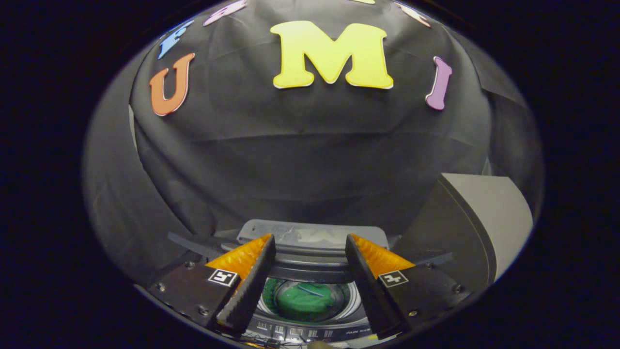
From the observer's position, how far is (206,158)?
51.7 centimetres

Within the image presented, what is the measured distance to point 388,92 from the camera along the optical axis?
391mm

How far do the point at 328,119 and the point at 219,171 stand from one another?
485mm

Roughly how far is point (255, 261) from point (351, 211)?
650mm

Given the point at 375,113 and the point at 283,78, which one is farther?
the point at 375,113

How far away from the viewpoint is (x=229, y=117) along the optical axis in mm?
429

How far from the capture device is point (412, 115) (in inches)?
17.14

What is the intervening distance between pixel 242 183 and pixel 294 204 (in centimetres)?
24.7

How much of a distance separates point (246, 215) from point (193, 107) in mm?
634

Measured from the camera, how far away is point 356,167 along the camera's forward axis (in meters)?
0.562

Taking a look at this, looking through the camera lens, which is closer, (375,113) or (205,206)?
(375,113)

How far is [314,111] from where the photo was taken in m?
0.436

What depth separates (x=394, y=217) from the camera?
734mm

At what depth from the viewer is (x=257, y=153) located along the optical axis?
0.518m

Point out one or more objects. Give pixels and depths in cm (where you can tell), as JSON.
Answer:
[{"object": "small top-loading washing machine", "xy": [310, 261]}, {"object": "black booth cloth", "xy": [310, 155], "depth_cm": 52.7}, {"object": "green garment", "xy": [306, 301]}, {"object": "grey box-like appliance", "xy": [477, 218]}, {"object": "grey lid", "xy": [312, 236]}]

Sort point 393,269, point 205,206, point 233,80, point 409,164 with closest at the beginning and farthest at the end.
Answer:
point 393,269, point 233,80, point 409,164, point 205,206

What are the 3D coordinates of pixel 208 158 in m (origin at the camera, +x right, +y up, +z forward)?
(-0.425, 0.082, 0.517)

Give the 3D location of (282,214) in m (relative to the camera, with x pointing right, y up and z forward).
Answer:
(-0.150, -0.207, 0.706)
